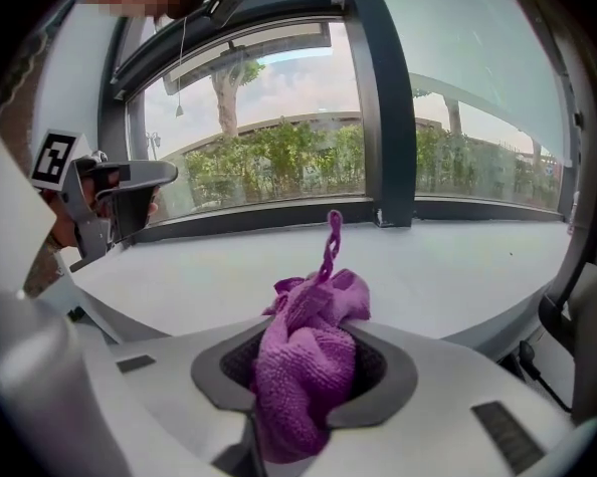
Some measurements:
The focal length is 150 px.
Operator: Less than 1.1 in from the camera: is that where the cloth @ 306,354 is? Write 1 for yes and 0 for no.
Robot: 0
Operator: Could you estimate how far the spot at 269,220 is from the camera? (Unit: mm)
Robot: 365 mm
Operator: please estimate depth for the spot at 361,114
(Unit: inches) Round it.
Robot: 12 in
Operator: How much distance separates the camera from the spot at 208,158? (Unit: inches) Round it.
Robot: 16 in
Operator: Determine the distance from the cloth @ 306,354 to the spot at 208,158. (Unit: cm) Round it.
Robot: 54 cm
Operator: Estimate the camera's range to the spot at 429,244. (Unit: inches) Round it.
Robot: 9 in
